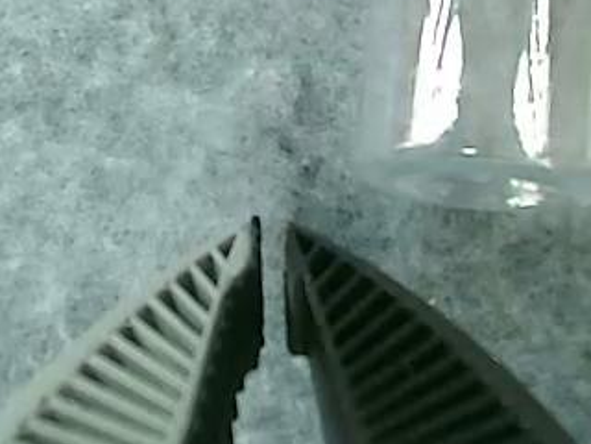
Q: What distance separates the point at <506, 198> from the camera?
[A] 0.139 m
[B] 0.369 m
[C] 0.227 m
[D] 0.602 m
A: A
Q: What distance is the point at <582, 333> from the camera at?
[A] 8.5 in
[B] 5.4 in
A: B
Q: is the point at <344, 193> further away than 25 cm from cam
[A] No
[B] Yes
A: A
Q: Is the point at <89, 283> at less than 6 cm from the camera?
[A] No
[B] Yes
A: A
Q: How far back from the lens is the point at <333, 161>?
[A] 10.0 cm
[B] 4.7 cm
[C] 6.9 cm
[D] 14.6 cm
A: D
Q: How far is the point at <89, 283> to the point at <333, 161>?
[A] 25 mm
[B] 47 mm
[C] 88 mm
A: B
